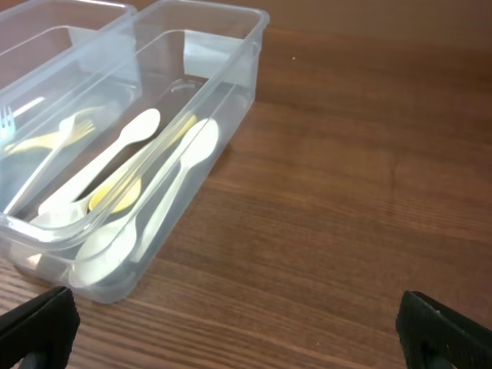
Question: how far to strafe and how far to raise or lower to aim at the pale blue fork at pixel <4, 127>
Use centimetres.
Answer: Left 18.3 cm; up 0.4 cm

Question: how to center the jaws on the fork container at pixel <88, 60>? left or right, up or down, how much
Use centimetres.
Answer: Left 14.2 cm; up 4.7 cm

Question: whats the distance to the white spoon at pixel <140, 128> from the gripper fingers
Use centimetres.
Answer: 30.0 cm

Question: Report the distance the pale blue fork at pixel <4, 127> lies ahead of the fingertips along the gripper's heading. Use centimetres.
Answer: 18.0 cm

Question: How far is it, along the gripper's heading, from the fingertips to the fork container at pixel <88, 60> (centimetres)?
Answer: 26.1 cm

